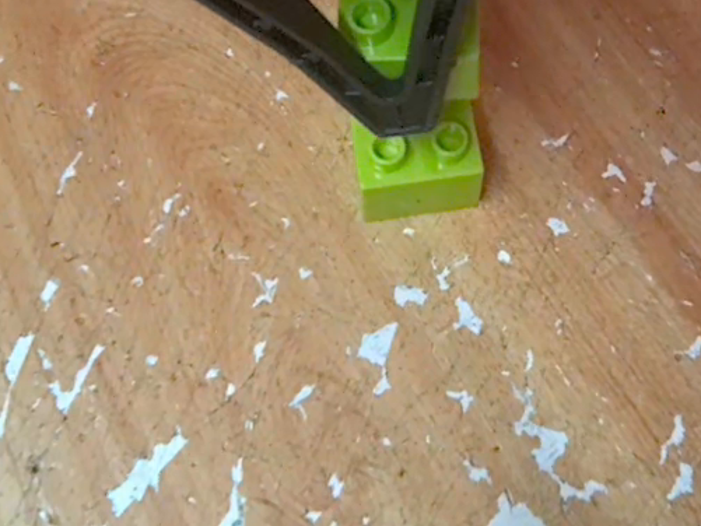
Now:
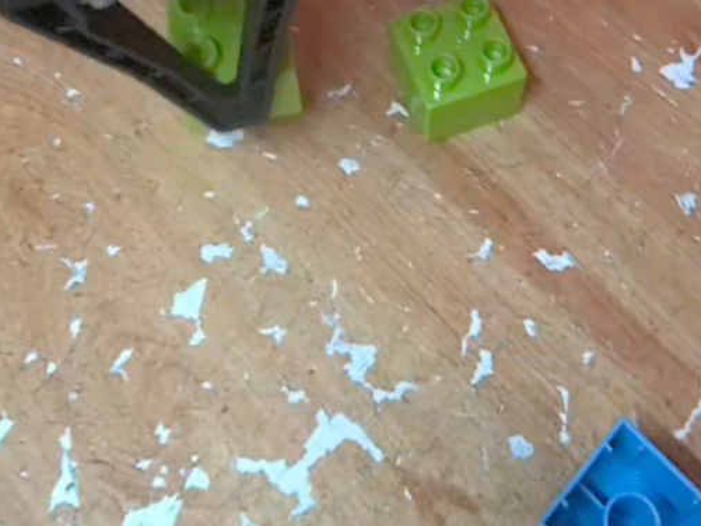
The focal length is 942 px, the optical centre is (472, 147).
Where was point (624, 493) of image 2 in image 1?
out of view
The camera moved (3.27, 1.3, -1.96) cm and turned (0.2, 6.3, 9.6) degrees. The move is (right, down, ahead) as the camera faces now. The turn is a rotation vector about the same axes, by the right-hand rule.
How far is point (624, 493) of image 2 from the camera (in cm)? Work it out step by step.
Match in image 1: out of view, so can't triangulate
Estimated depth ≈ 22.4 cm
